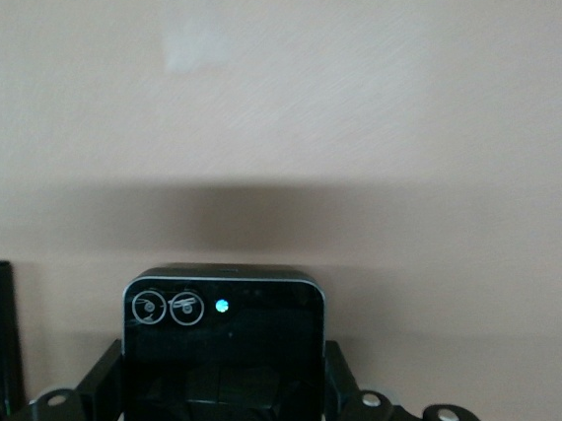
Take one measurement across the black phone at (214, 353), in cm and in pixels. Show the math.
Physical span ≈ 7.1 cm
Opposite edges: (122, 353), (323, 353)
Span in pixels = 323 − 122 = 201 px
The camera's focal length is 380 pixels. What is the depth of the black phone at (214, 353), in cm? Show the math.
Distance from the camera = focal length × physical span ÷ span in pixels = 380 × 7.1 ÷ 201 = 13.4 cm
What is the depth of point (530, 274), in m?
0.16
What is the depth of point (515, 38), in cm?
14.7
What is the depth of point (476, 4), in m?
0.14
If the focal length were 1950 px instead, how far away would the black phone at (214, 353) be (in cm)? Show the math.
Distance from the camera = focal length × physical span ÷ span in pixels = 1950 × 7.1 ÷ 201 = 68.9 cm
